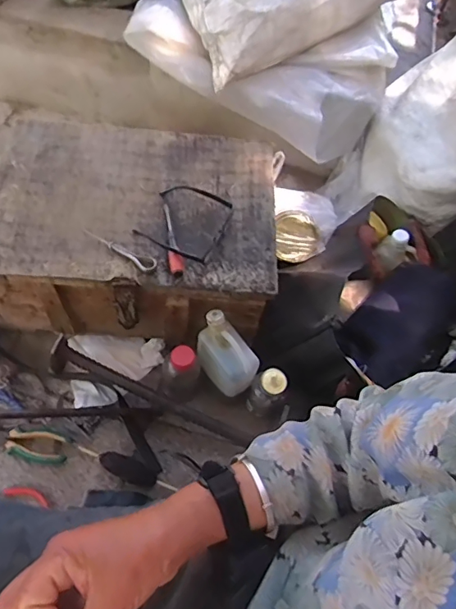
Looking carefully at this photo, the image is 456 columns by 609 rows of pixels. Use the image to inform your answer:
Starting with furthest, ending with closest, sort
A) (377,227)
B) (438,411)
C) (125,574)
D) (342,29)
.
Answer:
(342,29) > (377,227) > (125,574) > (438,411)

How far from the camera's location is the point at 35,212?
822 mm

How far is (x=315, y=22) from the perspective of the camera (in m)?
1.022

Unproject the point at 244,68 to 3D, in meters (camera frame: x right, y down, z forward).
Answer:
(0.034, -0.480, 0.982)

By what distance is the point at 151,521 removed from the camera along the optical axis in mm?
329

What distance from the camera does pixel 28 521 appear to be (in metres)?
0.428

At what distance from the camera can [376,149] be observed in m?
1.001

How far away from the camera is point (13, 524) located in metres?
0.418

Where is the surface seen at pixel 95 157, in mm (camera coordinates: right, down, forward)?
(-244, -269, 887)

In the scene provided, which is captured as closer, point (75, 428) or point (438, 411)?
point (438, 411)

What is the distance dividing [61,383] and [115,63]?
73.4cm

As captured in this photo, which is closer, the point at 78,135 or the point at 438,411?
the point at 438,411

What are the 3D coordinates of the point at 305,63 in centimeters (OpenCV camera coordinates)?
(16.6, -51.6, 103.4)

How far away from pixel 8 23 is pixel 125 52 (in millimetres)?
275

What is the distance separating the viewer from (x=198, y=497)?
35.0 cm

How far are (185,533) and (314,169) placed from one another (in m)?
0.978

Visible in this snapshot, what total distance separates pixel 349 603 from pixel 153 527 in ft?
0.432

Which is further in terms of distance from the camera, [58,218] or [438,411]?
[58,218]

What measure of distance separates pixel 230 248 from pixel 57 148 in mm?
380

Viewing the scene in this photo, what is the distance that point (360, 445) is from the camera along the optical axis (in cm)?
34.4

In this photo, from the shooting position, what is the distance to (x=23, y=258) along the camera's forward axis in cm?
77.1

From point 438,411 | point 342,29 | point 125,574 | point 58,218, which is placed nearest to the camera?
point 438,411

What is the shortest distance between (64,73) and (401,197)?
854 millimetres
